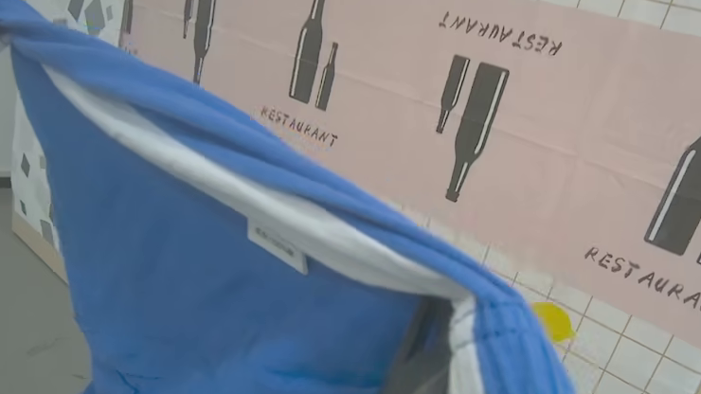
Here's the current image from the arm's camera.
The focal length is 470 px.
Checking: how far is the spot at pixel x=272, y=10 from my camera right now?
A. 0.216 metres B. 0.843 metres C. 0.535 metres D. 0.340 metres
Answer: B. 0.843 metres
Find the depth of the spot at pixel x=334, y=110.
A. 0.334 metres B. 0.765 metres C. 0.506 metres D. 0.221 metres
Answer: B. 0.765 metres
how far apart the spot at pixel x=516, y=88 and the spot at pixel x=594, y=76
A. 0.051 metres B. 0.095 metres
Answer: B. 0.095 metres
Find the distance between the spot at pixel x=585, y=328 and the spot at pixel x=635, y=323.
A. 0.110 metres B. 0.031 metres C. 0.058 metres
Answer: C. 0.058 metres
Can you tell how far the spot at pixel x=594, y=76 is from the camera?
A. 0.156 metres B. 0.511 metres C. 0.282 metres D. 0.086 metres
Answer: B. 0.511 metres
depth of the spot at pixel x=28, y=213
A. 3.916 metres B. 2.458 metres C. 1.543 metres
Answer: C. 1.543 metres
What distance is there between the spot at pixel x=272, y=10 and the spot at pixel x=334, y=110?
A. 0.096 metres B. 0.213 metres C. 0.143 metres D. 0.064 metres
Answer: B. 0.213 metres
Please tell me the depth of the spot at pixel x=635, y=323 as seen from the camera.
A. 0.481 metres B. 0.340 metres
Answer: A. 0.481 metres
